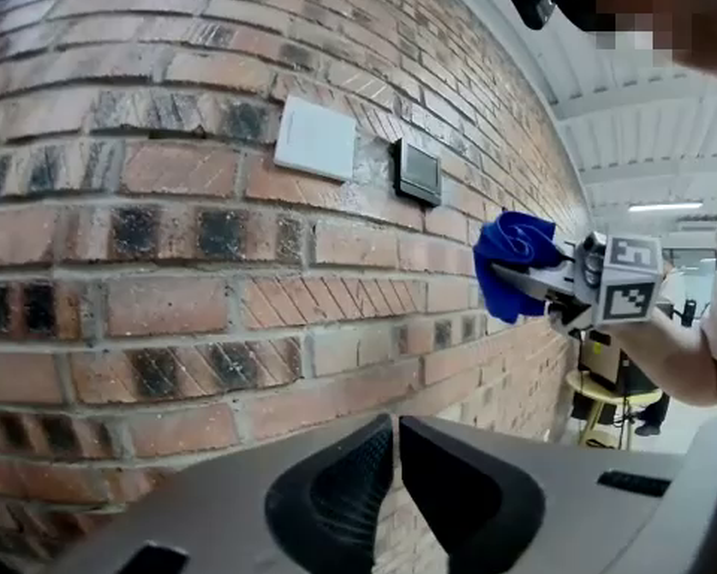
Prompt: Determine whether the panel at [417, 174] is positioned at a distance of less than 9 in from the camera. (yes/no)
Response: No

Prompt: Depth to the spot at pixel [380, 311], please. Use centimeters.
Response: Close to 28.7 cm.

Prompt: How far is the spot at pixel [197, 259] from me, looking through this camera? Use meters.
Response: Approximately 0.185 m.

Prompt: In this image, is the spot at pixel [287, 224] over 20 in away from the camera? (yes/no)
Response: No

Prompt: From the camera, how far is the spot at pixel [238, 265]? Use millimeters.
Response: It's 204 mm away.

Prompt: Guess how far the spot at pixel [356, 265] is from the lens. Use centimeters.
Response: I'd estimate 26.9 cm.

